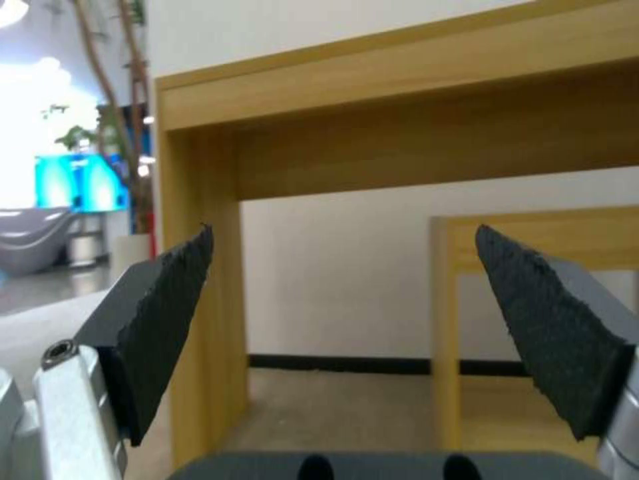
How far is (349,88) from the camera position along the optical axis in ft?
2.170

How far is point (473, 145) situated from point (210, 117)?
70.9cm

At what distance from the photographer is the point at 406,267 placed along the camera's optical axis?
4.104ft

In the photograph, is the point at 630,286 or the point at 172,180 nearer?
the point at 172,180

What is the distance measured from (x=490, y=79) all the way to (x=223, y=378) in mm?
907

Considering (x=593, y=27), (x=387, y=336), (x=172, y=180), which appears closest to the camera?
(x=593, y=27)

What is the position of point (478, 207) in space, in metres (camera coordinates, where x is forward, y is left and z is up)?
(1.186, -0.589, 0.091)

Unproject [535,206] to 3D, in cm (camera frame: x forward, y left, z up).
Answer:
(112.9, -76.8, 9.1)

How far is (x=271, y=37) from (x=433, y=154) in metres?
0.789

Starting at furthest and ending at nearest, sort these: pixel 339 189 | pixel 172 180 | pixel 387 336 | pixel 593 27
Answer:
pixel 387 336, pixel 339 189, pixel 172 180, pixel 593 27

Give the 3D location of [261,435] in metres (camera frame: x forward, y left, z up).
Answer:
(0.950, 0.172, -0.436)

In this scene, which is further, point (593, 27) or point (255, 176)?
point (255, 176)

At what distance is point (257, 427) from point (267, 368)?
0.395m

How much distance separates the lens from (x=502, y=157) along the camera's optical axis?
889 millimetres

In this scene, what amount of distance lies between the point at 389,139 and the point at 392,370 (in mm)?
677

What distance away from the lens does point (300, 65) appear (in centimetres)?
68.3

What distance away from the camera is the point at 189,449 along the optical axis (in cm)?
80.8

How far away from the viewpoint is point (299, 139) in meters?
1.027

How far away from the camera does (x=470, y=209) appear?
1.193 m

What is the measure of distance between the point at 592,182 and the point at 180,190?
132.7cm

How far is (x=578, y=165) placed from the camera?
0.848 m

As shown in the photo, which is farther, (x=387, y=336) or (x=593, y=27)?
(x=387, y=336)

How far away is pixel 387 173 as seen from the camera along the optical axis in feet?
3.175
